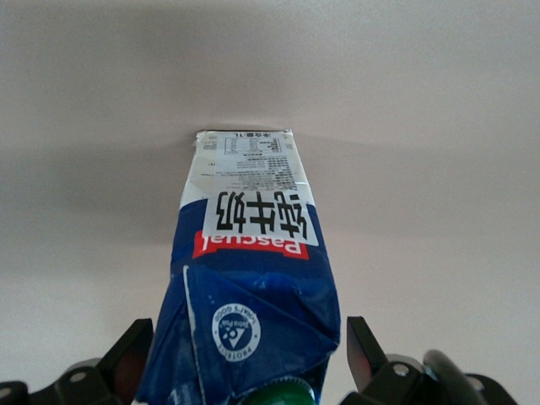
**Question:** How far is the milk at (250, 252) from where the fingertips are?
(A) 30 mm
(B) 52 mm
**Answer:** (B) 52 mm

